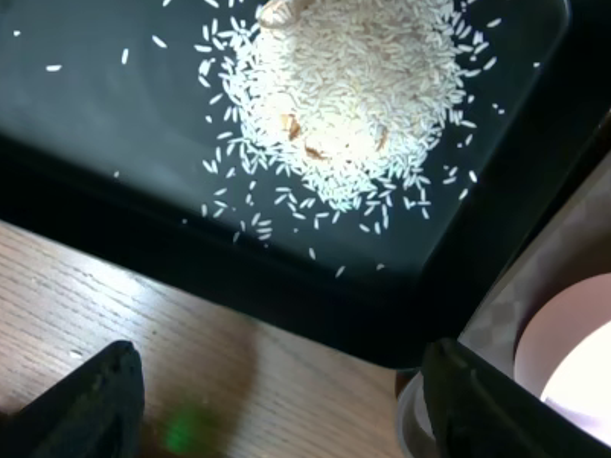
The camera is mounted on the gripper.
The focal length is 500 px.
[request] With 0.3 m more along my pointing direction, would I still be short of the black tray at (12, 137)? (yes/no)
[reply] No
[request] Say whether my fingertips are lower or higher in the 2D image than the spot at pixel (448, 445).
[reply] Higher
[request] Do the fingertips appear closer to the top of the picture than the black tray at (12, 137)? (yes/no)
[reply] No
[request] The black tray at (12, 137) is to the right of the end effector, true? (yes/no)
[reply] No
